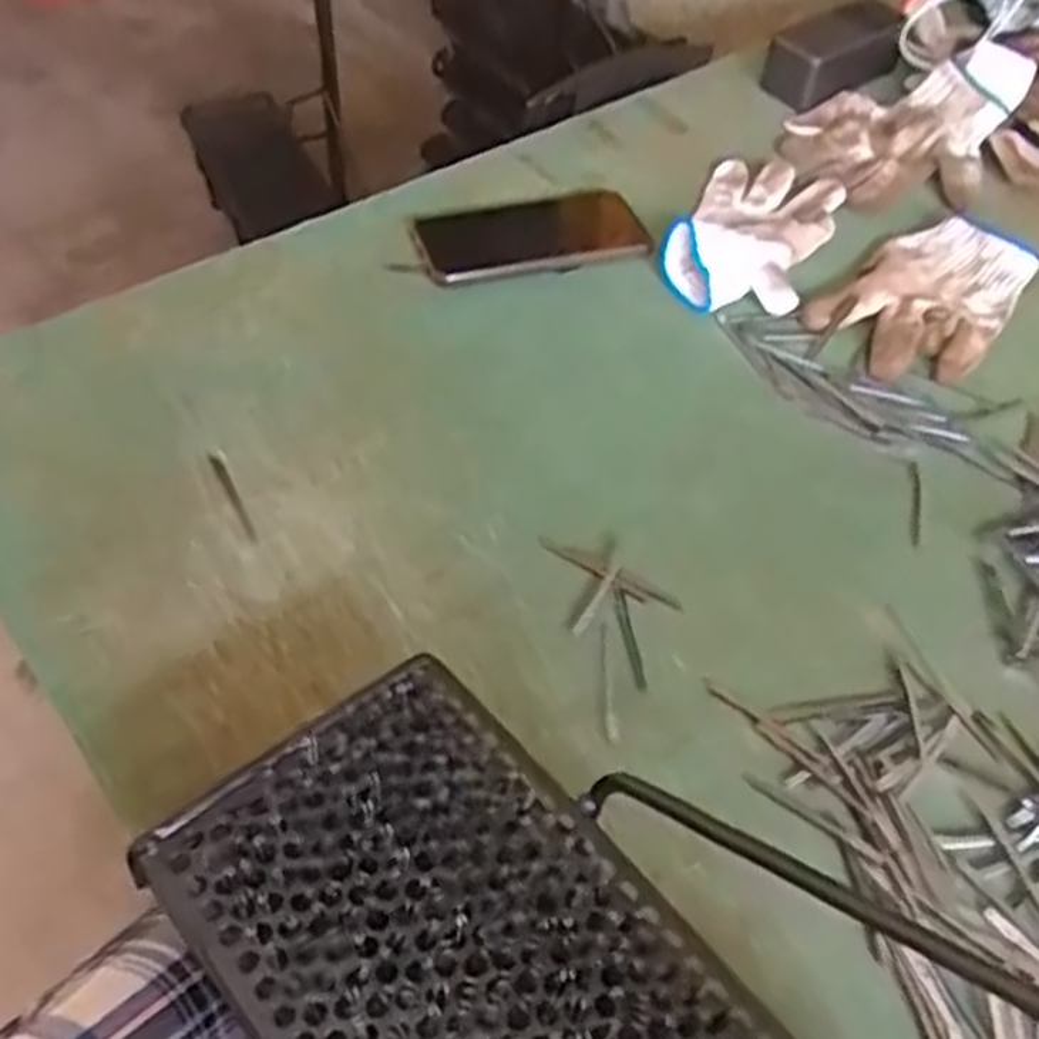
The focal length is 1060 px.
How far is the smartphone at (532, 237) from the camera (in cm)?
77.2
